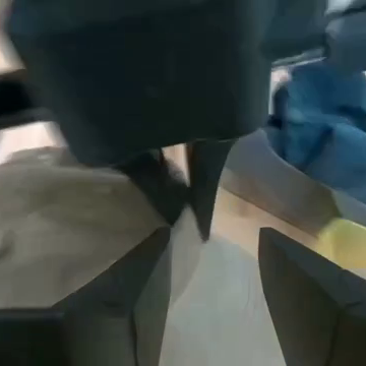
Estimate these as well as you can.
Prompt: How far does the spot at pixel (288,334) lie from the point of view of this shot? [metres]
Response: roughly 0.082 m

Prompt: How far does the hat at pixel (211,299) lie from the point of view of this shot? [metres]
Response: roughly 0.291 m

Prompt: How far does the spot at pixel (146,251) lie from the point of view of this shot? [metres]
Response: roughly 0.084 m

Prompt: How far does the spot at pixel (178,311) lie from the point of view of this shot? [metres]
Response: roughly 0.279 m

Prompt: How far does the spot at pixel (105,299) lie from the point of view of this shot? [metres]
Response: roughly 0.060 m

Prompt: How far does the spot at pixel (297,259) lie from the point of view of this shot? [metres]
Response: roughly 0.079 m

